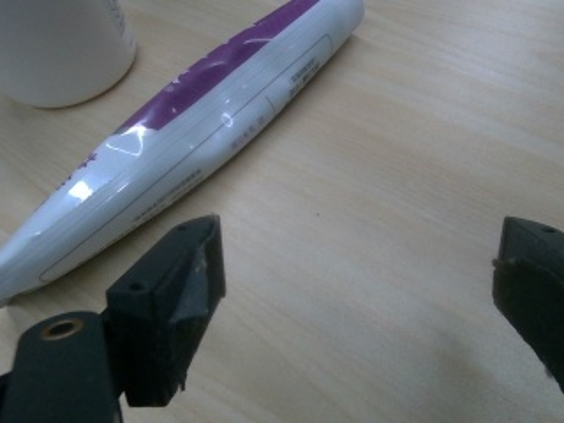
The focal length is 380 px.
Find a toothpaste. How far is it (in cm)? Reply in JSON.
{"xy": [207, 115], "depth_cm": 14.7}
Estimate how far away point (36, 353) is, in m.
0.06
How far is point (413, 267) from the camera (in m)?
0.14
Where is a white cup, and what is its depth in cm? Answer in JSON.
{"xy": [50, 48], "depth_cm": 16.5}
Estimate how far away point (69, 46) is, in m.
0.17
